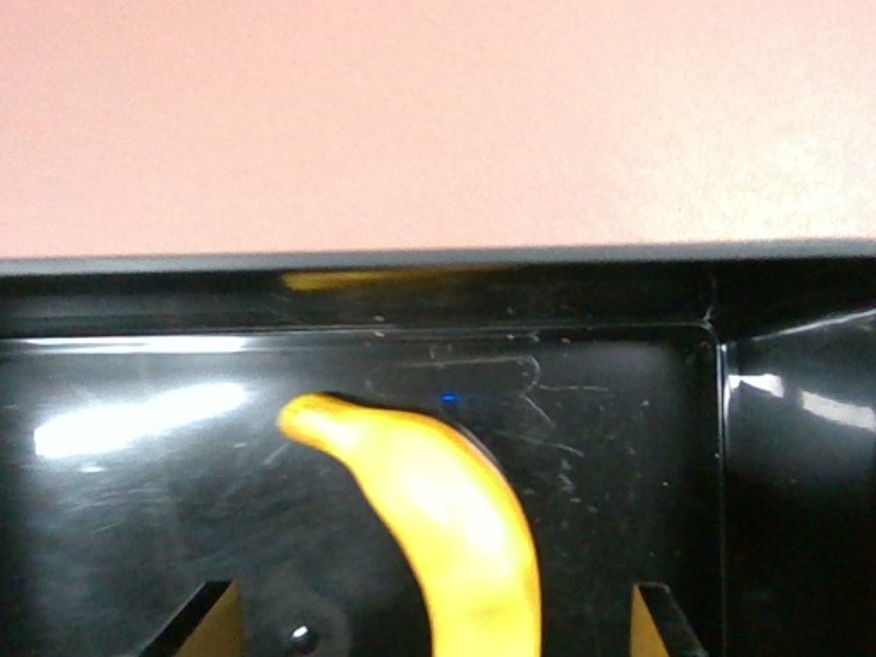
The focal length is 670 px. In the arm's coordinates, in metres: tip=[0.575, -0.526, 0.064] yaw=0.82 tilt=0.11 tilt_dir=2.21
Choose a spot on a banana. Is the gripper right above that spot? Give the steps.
Banana: at (456, 520)
Where the gripper would land: (441, 584)
Gap right in the picture ≈ 0.005 m
Gap up in the picture ≈ 0.018 m
Picture right, in the arm's axes = (cos(yaw), sin(yaw)) = (cos(0.82), sin(0.82)) = (0.682, 0.731)
Picture up, in the arm's axes = (-sin(yaw), cos(yaw)) = (-0.731, 0.682)
Move = gap right × picture right + gap up × picture up = 0.005 × (0.682, 0.731) + 0.018 × (-0.731, 0.682) = (-0.010, 0.016) m
Goal = tip + move = (0.575, -0.526) + (-0.010, 0.016) = (0.565, -0.510) m
Distance to move = √((-0.010)² + 0.016²) = 0.019 m
Lined up (within 0.02 m)? 0.019 < 0.02, so yes
